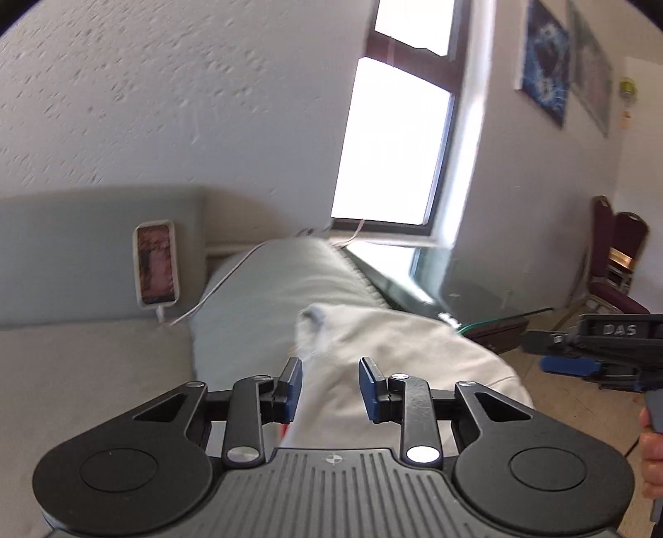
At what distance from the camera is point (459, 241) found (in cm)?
104.0

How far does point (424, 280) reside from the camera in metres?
0.779

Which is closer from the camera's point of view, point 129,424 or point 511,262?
point 129,424

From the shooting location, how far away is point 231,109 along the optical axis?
1.889 ft

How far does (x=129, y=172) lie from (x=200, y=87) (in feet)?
0.806

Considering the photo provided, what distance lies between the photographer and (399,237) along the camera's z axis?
1053 mm

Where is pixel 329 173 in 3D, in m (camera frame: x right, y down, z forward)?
(-0.013, -0.300, 0.751)

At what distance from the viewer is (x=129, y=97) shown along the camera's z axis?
455 mm

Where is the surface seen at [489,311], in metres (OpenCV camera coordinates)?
(0.373, 0.050, 0.673)

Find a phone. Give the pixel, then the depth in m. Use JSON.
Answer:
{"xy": [156, 265], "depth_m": 0.504}

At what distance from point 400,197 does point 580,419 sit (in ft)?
3.654

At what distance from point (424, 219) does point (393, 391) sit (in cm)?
108.6

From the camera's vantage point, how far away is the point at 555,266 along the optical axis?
1.472 metres

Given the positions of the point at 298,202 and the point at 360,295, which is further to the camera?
the point at 298,202

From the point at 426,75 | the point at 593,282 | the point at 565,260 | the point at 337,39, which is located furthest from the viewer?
the point at 565,260

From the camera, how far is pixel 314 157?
714 millimetres

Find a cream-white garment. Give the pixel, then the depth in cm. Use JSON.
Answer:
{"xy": [398, 352], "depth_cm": 29.9}

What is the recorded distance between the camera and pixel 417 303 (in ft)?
2.151

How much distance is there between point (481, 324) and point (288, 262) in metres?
0.427

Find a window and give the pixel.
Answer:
(394, 137)
